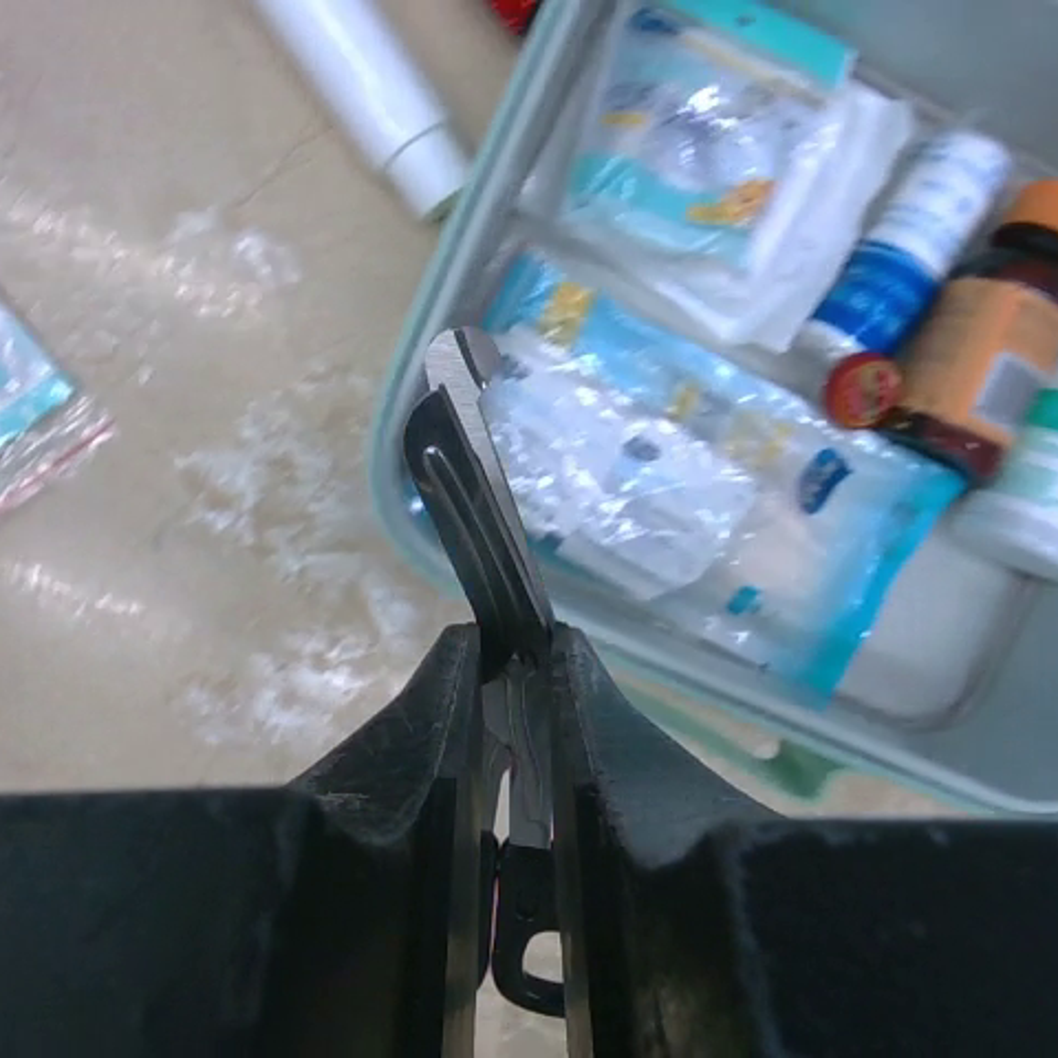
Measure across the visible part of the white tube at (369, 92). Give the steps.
Real size ≈ 3.0 cm
Edges: (337, 116), (412, 62)
Size in pixels = √((412 - 337)² + (116 - 62)²) = 92 px
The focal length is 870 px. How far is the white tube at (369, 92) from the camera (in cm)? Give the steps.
Distance from the camera = focal length · real size / size in pixels = 870 · 3.0 / 92 = 28.4 cm
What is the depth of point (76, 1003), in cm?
2.9
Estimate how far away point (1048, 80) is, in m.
0.27
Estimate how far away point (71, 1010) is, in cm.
2.9
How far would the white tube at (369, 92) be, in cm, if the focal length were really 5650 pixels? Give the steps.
Distance from the camera = focal length · real size / size in pixels = 5650 · 3.0 / 92 = 184.2 cm
